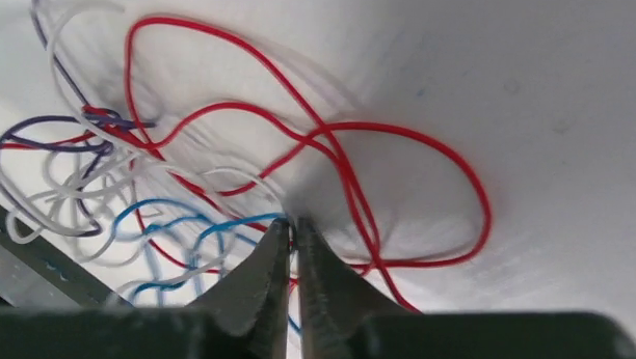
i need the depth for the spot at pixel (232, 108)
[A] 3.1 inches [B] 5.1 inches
B
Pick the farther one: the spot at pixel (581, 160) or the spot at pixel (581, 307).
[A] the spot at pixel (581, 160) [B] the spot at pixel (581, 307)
B
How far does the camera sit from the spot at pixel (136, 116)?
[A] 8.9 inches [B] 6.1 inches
B
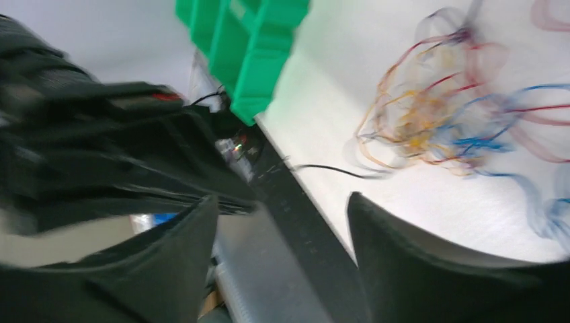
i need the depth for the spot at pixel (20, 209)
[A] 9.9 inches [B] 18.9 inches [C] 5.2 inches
C
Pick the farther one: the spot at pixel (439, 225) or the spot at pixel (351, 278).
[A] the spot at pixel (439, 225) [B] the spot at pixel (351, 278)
B
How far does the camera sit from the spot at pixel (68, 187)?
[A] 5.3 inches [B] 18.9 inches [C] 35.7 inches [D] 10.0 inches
A
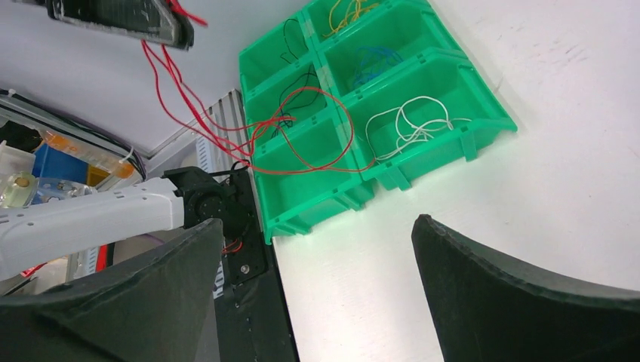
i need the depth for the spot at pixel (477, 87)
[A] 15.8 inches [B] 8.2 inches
A
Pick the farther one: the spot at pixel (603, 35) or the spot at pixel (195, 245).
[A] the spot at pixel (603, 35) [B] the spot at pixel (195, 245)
A
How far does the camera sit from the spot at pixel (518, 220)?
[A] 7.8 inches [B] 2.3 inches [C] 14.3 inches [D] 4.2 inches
C
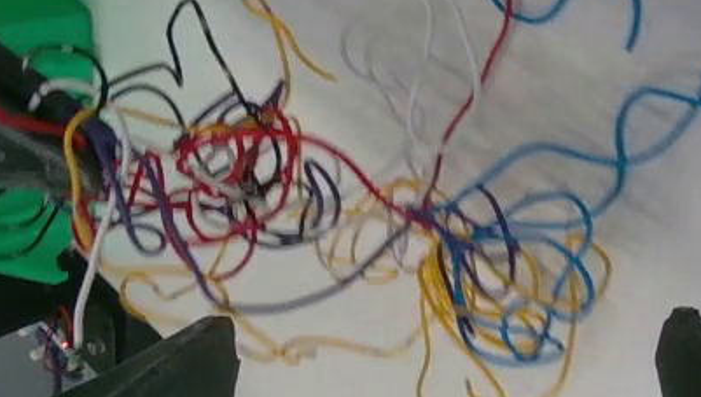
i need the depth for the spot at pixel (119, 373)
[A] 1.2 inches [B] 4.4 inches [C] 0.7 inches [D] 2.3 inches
B
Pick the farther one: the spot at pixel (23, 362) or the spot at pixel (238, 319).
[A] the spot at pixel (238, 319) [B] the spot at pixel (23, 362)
B
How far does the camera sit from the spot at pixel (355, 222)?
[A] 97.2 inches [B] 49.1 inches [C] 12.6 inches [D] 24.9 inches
C
